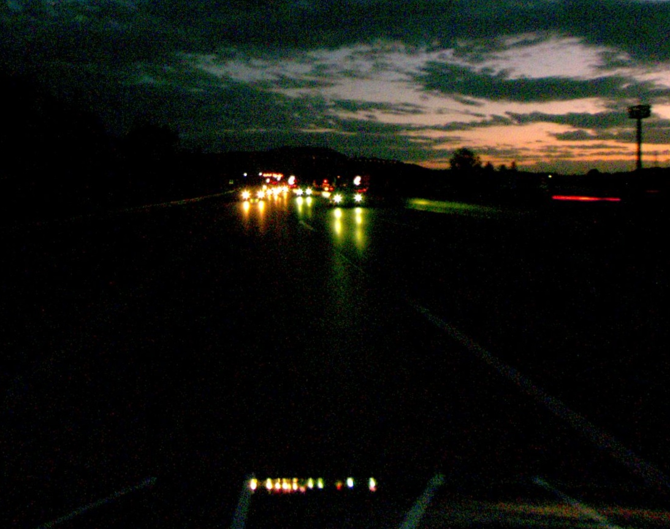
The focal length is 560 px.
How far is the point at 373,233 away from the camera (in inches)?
752

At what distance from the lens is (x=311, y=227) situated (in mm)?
22300

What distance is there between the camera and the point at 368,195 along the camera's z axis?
51763mm

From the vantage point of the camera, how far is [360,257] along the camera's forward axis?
13.3 metres

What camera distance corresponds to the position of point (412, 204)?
3656 cm

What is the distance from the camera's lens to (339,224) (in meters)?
24.1

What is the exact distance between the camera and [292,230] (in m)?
20.9

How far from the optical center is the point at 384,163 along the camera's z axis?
2381 inches

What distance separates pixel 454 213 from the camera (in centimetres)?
2874
